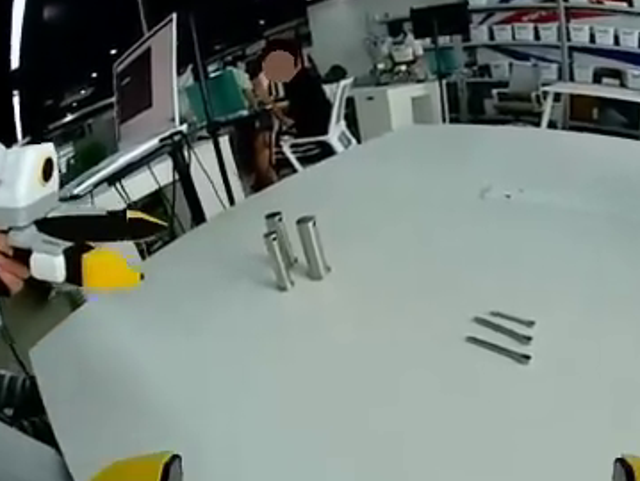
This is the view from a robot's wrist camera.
range offset the metal pins seen at [314, 248] behind the surface at [368, 360] (millimeters) ... 116
point-to-point distance the surface at [416, 0]–the metal pins seen at [314, 248] (millimeters) ... 5969
the surface at [557, 56] depth (millimeters) ... 3843
further back: the surface at [416, 0] or the surface at [391, 180] ... surface at [416, 0]
Euclidean distance the surface at [437, 82] to the surface at [557, 56] (millimeters) ... 1935
the surface at [211, 444] camera range (millimeters) ... 228
the surface at [437, 82] observed depth (millimeters) ... 3724
